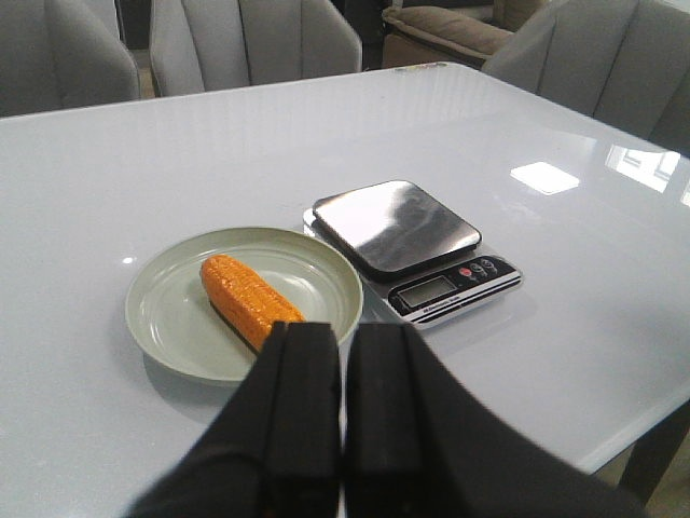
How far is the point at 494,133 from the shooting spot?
85.9 cm

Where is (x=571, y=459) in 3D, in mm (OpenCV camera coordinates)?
(160, 159, 378)

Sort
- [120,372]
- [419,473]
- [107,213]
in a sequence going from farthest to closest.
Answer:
[107,213] > [120,372] > [419,473]

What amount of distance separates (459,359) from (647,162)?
0.552m

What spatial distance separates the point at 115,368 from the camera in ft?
1.350

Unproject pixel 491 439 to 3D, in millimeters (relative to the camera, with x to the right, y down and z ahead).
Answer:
(20, 28, 73)

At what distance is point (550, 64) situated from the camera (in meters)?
1.143

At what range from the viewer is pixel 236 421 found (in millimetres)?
79

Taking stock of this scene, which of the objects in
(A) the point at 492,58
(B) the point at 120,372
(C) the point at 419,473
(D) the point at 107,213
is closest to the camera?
(C) the point at 419,473

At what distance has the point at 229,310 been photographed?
432mm

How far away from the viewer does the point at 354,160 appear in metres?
0.747

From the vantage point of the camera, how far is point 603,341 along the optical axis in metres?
0.479

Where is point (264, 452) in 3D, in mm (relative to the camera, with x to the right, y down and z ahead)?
(-11, 30, 73)

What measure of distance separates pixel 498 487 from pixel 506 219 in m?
0.606

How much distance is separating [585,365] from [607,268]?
161 mm

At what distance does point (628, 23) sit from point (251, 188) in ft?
2.898

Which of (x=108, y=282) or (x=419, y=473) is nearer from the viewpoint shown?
(x=419, y=473)

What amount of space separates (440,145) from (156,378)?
1.816ft

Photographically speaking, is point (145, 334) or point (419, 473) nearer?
point (419, 473)

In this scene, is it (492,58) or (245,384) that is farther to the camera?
(492,58)

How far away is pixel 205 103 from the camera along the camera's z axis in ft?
2.900

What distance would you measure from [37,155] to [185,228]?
0.883ft

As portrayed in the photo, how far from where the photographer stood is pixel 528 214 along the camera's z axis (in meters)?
0.655
